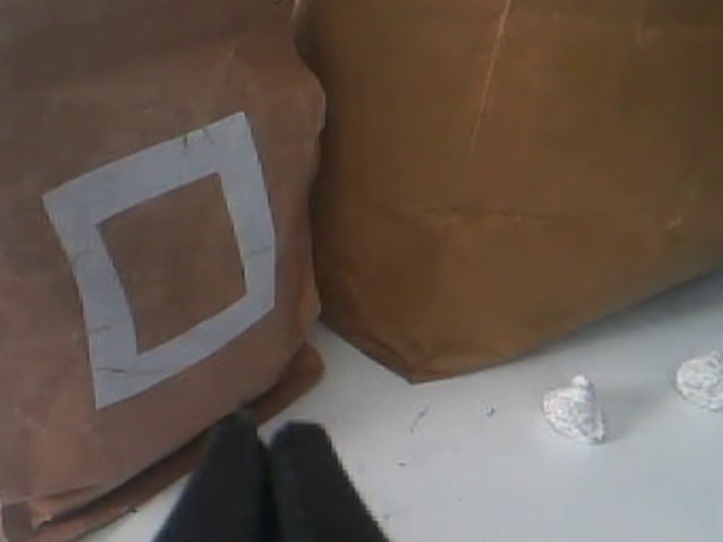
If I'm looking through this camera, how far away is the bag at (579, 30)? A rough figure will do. 278 millimeters
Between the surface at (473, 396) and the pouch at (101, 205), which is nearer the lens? The pouch at (101, 205)
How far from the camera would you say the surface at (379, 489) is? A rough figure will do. 315 millimeters
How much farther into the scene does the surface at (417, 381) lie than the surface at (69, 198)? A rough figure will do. 111 millimeters
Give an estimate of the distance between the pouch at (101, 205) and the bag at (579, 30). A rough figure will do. 132 millimeters
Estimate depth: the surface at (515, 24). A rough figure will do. 276 millimeters
